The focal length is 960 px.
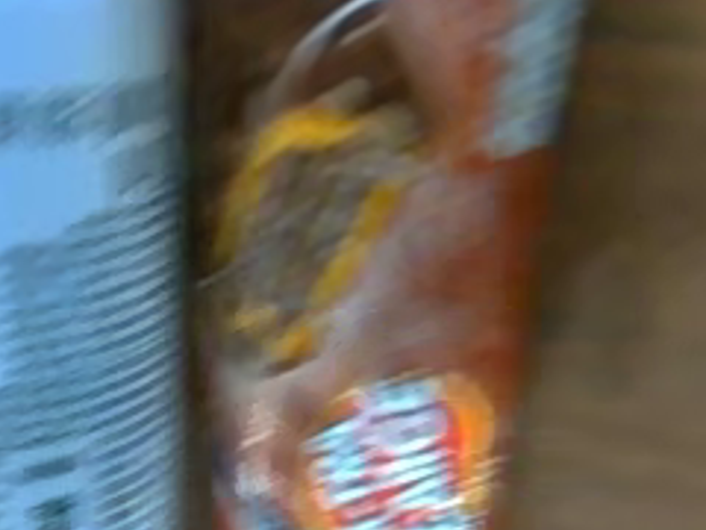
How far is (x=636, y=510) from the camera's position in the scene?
0.126m

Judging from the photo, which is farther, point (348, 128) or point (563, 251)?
point (563, 251)

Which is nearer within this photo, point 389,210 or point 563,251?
point 389,210

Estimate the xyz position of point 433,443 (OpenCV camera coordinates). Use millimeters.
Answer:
(9, 20, 107)

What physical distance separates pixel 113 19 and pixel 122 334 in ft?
0.104

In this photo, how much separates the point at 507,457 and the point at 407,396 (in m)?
0.033

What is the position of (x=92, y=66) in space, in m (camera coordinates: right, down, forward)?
(-0.024, -0.019, 0.093)

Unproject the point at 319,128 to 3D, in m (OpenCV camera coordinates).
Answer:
(-0.003, -0.014, 0.097)

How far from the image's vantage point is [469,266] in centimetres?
10.1

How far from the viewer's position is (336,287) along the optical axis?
0.332 ft

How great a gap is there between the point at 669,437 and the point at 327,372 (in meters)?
0.048

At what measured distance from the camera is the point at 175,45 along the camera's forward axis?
0.335 ft

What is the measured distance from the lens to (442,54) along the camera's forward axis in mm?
93

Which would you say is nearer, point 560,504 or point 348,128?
point 348,128

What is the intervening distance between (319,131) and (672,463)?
0.214ft

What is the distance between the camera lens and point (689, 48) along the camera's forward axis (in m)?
0.107

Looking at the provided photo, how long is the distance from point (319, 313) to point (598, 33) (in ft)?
0.152

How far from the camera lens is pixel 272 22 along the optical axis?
9.8 cm

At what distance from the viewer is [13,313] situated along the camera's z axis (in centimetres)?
9.5

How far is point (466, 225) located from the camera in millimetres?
99
